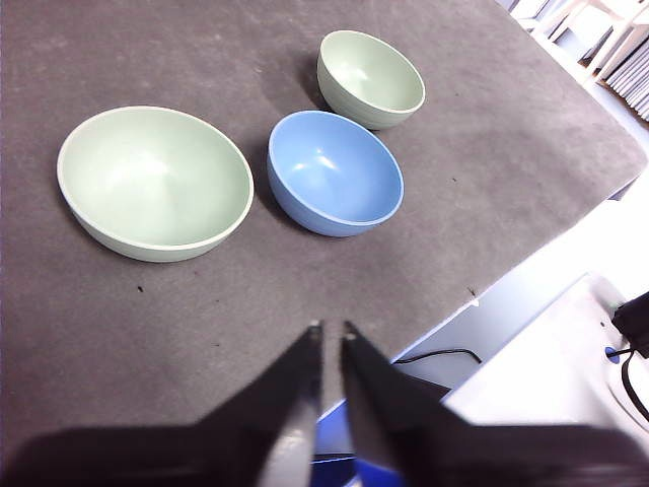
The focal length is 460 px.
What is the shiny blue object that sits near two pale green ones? a bowl
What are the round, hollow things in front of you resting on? a brownish-grey surface
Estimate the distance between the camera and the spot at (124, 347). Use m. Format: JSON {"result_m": 0.324}
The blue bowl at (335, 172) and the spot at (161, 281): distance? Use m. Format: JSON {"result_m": 0.217}
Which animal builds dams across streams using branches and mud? a beaver
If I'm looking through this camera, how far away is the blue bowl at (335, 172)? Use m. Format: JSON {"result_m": 0.494}
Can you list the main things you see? three bowls, a brownish-grey surface, black cables
